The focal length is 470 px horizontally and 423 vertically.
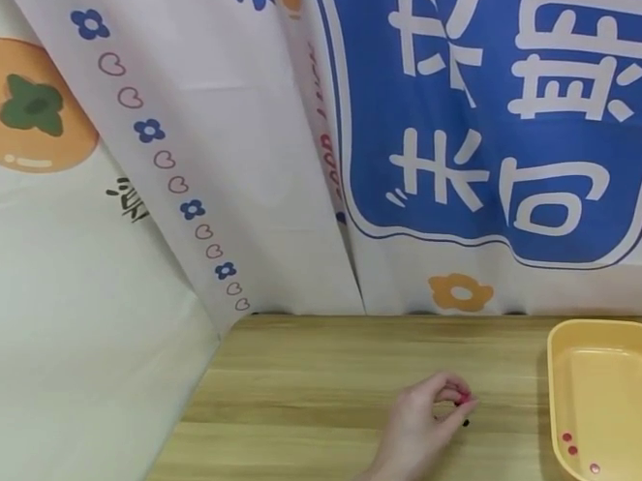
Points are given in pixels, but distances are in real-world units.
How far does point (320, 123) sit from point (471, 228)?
0.25 m

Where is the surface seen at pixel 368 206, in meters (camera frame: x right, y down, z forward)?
(0.066, -0.054, 0.662)

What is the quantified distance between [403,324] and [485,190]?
12.86 inches

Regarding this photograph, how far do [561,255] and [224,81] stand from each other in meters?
0.47

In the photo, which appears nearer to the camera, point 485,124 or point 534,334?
point 485,124

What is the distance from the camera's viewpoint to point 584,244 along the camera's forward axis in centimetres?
53.7

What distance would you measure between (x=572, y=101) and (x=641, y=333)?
1.276ft

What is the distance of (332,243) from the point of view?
0.70 m

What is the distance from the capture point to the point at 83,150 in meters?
0.59

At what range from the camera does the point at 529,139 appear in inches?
17.92

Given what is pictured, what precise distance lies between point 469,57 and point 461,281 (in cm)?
39.3

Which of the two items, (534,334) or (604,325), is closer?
(604,325)

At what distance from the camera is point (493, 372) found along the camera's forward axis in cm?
65.4

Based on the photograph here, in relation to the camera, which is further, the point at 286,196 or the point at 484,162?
the point at 286,196

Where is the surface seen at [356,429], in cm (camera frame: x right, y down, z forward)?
(4.9, 28.9, 65.7)

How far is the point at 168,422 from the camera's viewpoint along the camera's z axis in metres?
0.72

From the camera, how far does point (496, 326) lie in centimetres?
72.4

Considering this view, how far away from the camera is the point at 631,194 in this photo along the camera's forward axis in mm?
473

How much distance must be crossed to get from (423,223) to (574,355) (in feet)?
1.00

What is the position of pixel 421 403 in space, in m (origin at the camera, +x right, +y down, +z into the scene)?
(0.101, 0.186, 0.470)

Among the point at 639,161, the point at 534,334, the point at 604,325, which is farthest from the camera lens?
the point at 534,334

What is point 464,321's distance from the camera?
75.2 centimetres

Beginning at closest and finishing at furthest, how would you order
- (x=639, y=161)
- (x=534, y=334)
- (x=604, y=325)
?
(x=639, y=161), (x=604, y=325), (x=534, y=334)
